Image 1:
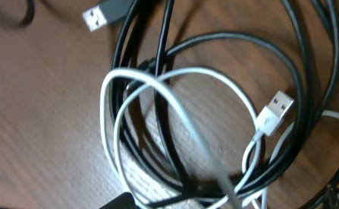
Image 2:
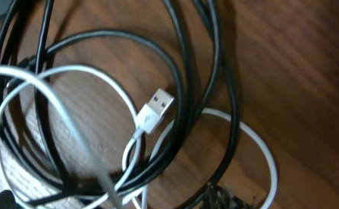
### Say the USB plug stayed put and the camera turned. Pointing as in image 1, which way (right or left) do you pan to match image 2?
right

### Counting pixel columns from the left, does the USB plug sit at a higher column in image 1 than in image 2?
yes

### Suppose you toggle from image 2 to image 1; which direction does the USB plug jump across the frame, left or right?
right

